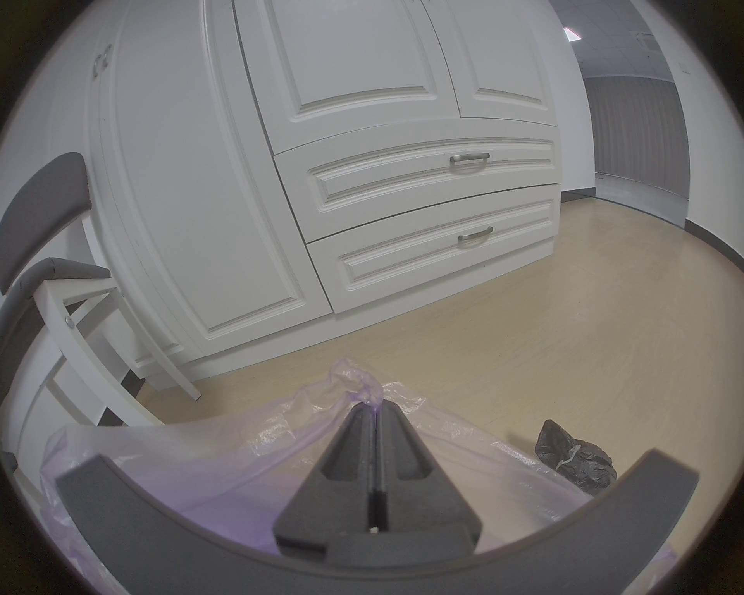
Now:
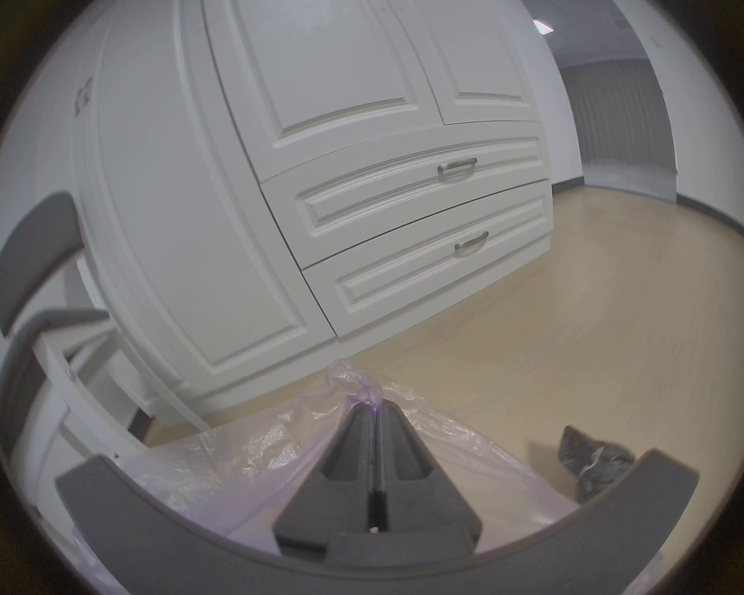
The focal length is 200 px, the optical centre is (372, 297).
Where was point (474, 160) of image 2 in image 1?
[487, 156]
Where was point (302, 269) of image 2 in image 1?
[307, 242]
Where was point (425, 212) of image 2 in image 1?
[432, 200]
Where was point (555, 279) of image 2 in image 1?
[553, 282]
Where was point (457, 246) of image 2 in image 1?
[461, 238]
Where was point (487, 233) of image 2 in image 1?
[492, 228]
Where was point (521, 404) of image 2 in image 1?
[506, 396]
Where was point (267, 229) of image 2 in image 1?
[276, 200]
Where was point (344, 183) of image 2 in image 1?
[356, 162]
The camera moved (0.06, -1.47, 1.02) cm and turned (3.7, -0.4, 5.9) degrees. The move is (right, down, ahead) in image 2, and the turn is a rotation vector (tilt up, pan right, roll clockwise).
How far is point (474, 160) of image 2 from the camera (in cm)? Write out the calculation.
In image 1: (487, 156)
Lens distortion: too large to triangulate
Depth by eye ≈ 37.4 cm
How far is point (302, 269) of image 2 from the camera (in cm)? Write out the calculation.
In image 1: (307, 242)
Lens distortion: small
With the camera's turn undone = (307, 242) rotated by (-3.7, 0.4, -5.9) degrees = (305, 262)
Disparity in y = 262 - 269 = -7 px, too small to triangulate
Depth by eye ≈ 38.9 cm
